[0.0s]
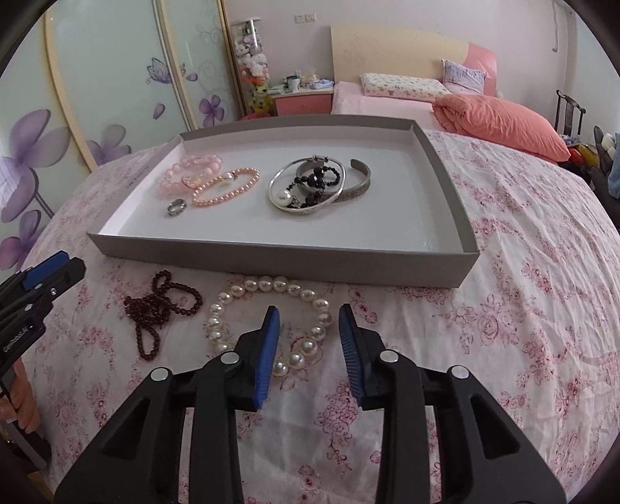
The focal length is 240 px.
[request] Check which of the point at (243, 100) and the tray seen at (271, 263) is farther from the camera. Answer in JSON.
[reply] {"result": "point at (243, 100)"}
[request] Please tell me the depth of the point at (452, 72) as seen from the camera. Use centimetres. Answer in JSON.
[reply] {"result_cm": 123.5}
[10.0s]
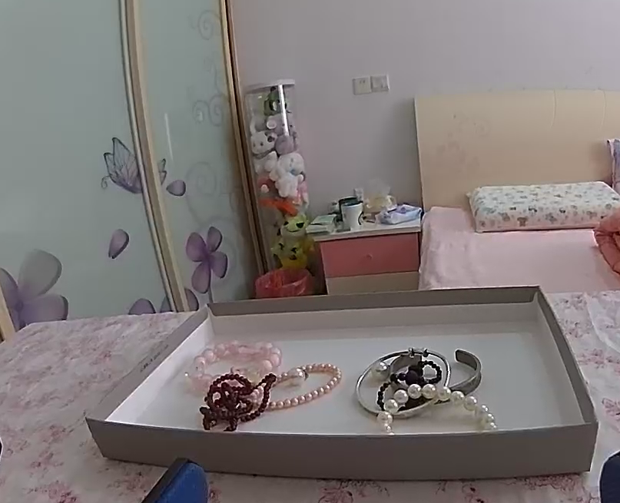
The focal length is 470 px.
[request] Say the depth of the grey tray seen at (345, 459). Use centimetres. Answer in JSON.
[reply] {"result_cm": 23.4}
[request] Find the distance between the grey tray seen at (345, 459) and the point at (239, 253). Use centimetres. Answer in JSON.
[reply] {"result_cm": 212.7}
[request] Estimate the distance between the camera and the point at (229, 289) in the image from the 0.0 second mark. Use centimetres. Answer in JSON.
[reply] {"result_cm": 14.8}
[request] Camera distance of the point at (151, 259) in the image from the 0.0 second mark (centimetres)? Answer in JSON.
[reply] {"result_cm": 16.4}
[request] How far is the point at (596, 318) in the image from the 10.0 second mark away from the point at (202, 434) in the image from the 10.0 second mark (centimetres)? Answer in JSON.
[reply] {"result_cm": 34.7}
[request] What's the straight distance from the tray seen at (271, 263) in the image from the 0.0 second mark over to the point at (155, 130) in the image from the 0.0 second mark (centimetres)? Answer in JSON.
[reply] {"result_cm": 138.0}
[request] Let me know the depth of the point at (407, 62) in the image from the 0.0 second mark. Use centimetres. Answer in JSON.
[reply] {"result_cm": 135.7}
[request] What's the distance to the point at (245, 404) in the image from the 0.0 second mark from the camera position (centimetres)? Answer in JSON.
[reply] {"result_cm": 6.1}
